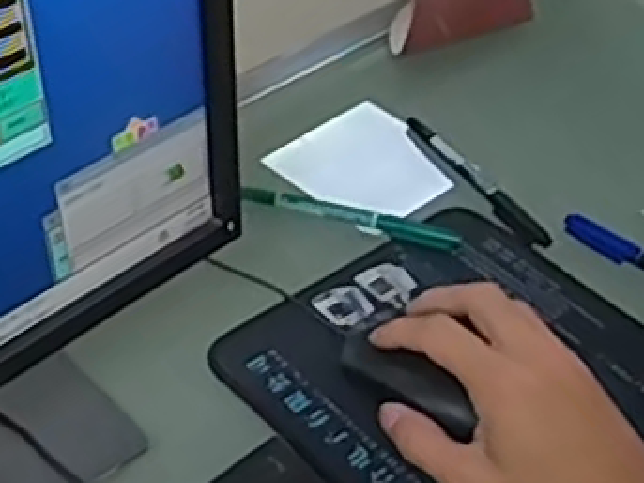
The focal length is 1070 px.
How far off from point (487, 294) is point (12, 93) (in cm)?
24.7

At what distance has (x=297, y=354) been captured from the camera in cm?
57.3

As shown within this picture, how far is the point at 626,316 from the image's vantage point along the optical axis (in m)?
0.618

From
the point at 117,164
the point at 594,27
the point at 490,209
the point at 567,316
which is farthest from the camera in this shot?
the point at 594,27

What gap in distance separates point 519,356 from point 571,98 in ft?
1.404

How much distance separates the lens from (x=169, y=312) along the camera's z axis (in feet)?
1.921

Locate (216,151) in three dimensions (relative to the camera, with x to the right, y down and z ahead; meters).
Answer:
(-0.048, -0.041, 0.491)

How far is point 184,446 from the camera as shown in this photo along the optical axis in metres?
0.516

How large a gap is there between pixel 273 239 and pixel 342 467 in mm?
166

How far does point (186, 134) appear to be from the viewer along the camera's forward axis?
474mm

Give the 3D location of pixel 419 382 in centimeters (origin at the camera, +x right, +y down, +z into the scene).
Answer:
(4.7, 6.8, 51.8)

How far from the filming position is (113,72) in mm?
424

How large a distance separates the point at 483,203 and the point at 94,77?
0.334 metres

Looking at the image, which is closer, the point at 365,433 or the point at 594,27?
the point at 365,433

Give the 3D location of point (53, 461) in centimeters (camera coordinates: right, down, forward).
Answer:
(-12.8, 10.4, 49.5)

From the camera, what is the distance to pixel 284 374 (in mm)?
561

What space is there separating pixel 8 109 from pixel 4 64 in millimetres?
17

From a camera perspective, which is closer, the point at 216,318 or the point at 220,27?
the point at 220,27

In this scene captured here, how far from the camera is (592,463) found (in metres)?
0.474

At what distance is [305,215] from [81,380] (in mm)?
184

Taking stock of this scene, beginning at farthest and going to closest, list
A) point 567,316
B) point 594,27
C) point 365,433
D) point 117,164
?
point 594,27 > point 567,316 > point 365,433 > point 117,164

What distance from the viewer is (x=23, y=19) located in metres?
0.380
